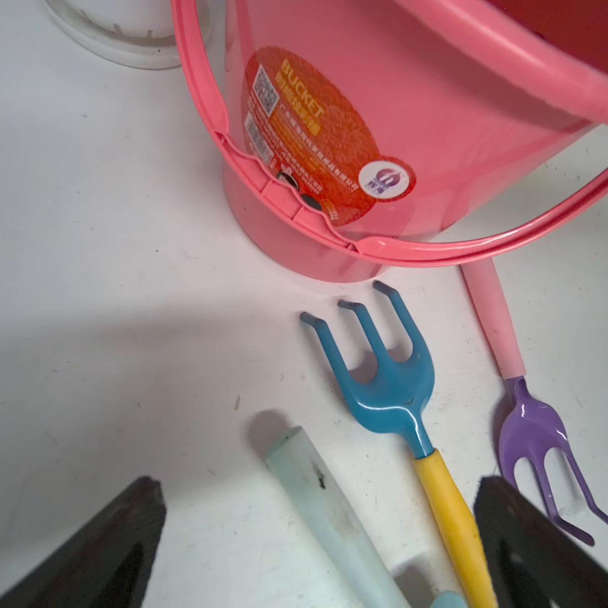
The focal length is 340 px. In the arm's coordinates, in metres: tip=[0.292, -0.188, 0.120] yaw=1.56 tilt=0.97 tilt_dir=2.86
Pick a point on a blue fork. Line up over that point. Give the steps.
Blue fork: pixel (386, 404)
Going straight down, the gripper lands at: (248, 481)
Error right in the image ≈ 0.077 m
Error up in the image ≈ 0.040 m
Image right, in the arm's axes = (cos(yaw), sin(yaw)) = (cos(1.56), sin(1.56)) = (0.011, 1.000)
Image up, in the arm's axes = (-sin(yaw), cos(yaw)) = (-1.000, 0.011)
Move = error right * image right + error up * image up = 0.077 * (0.011, 1.000) + 0.040 * (-1.000, 0.011) = (-0.039, 0.077) m
Goal = tip + move = (0.292, -0.188) + (-0.039, 0.077) = (0.253, -0.111) m
Length of the move = sqrt((-0.039)^2 + 0.077^2) = 0.086 m
Lined up to begin with (within 0.02 m)? 0.086 >= 0.02, so no
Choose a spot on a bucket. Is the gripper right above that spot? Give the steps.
Bucket: pixel (389, 108)
Going straight down, the gripper lands at: (248, 481)
Error right in the image ≈ 0.011 m
Error up in the image ≈ 0.107 m
Image right, in the arm's axes = (cos(yaw), sin(yaw)) = (cos(1.56), sin(1.56)) = (0.011, 1.000)
Image up, in the arm's axes = (-sin(yaw), cos(yaw)) = (-1.000, 0.011)
Move = error right * image right + error up * image up = 0.011 * (0.011, 1.000) + 0.107 * (-1.000, 0.011) = (-0.107, 0.012) m
Goal = tip + move = (0.292, -0.188) + (-0.107, 0.012) = (0.185, -0.176) m
Length of the move = sqrt((-0.107)^2 + 0.012^2) = 0.108 m
Lined up (within 0.02 m)? 0.108 >= 0.02, so no
